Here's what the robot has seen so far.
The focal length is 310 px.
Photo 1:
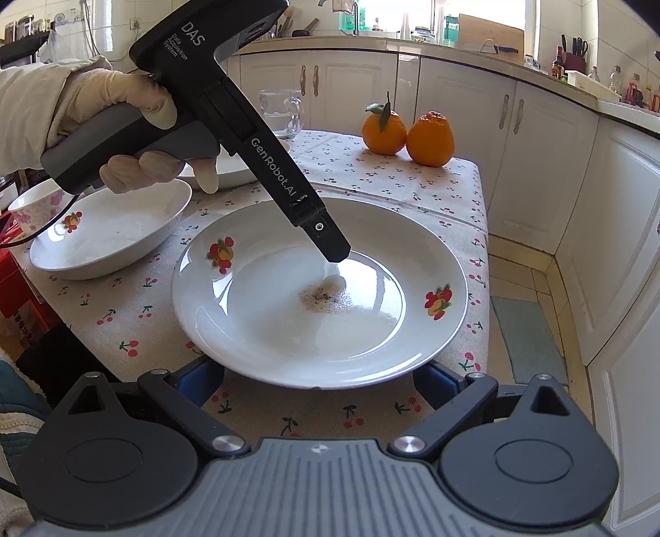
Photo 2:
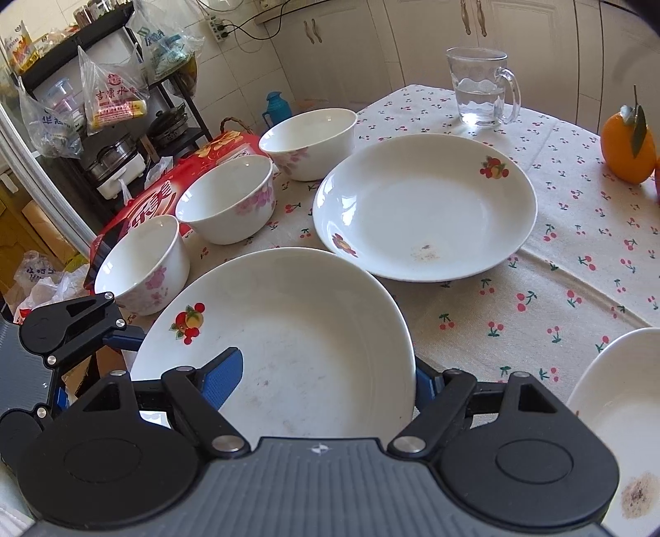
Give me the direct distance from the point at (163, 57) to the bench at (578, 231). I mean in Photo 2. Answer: around 129.5cm
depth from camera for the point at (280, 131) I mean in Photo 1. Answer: around 52.4cm
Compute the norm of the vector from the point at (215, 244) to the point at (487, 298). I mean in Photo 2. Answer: around 26.0cm
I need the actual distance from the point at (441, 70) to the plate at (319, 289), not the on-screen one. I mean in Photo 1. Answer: around 114.7cm
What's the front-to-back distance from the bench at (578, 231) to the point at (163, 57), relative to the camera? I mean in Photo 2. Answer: around 62.1cm
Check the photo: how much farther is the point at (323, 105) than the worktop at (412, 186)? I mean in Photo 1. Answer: around 78.2cm
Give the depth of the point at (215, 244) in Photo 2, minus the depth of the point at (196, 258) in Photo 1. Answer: 14.3cm
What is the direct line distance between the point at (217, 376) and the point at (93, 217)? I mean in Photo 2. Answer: around 131.9cm
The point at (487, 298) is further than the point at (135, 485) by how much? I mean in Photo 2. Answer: around 14.6cm
